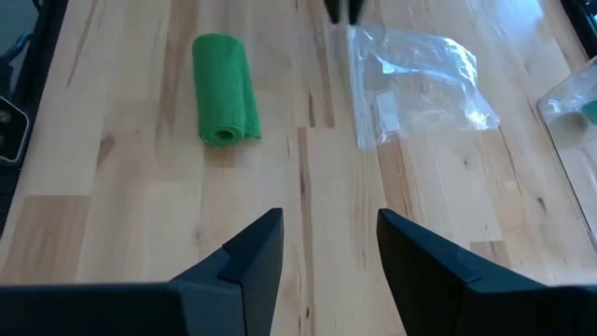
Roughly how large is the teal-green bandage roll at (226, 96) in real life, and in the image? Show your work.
True size: about 10.6 cm
Opposite edges: (221, 34), (230, 143)
Apparent size = sqrt((230 - 221)^2 + (143 - 34)^2) = 109 px
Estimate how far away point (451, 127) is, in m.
0.36
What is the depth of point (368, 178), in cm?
30.7
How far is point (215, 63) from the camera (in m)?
0.28
